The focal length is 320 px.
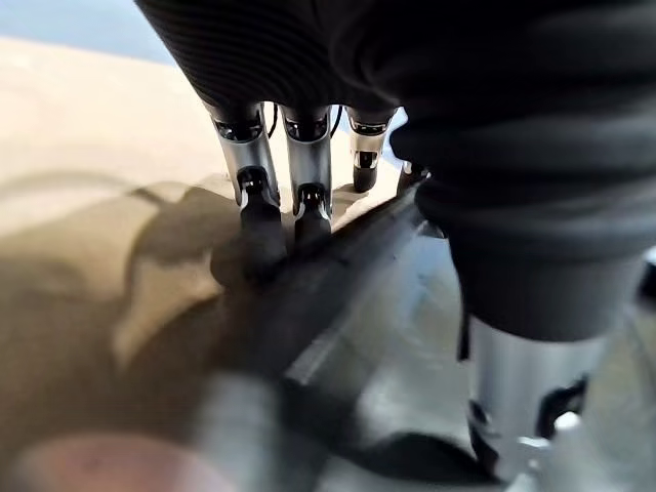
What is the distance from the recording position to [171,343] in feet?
0.383

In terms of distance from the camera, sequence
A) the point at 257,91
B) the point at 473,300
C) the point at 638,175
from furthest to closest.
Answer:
the point at 257,91 → the point at 473,300 → the point at 638,175

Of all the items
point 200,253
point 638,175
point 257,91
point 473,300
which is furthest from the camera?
point 200,253

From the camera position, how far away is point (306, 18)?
0.067 m

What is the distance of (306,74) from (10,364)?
4.80 inches

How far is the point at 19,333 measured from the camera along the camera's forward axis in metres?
0.102

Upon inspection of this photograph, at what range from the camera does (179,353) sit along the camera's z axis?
11.5cm

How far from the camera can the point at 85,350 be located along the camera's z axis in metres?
0.106

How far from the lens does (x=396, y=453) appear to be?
0.358 feet

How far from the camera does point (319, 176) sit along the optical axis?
151 millimetres

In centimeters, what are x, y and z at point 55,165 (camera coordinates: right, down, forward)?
(-12.4, -4.4, 14.2)

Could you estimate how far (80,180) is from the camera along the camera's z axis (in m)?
0.143

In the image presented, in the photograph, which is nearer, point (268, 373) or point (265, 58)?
point (265, 58)

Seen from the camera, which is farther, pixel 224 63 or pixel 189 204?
pixel 189 204

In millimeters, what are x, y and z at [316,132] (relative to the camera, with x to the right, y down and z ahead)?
(-8, -55, 135)

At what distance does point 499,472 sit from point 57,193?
194 millimetres

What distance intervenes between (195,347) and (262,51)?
0.097 m

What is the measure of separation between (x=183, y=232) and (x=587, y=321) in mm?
148

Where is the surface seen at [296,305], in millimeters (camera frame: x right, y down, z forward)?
(-16, 18, 135)

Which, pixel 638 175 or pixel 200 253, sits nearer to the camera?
pixel 638 175

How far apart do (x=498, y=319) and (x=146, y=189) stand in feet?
0.522

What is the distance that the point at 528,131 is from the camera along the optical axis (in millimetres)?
47

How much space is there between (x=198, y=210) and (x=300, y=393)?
100 mm
